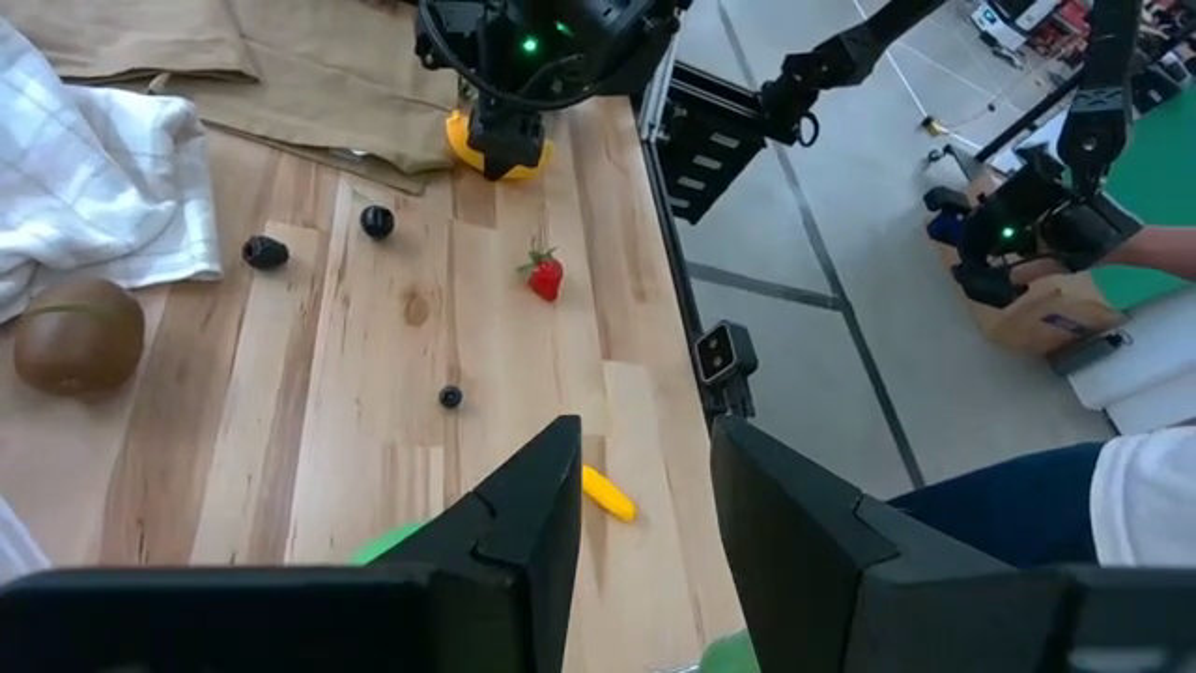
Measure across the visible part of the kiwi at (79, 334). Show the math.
True span ~ 6.1 cm
Endpoints: (79, 279), (79, 393)
Apparent span = 393 - 279 = 114 px
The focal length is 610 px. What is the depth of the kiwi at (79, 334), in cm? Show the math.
Depth = focal length * true span / apparent span = 610 * 6.1 / 114 = 32.6 cm
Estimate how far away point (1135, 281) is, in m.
3.034
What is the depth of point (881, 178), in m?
3.606
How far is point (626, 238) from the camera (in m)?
0.628
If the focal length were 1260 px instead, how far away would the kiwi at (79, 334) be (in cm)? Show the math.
Depth = focal length * true span / apparent span = 1260 * 6.1 / 114 = 67.4 cm
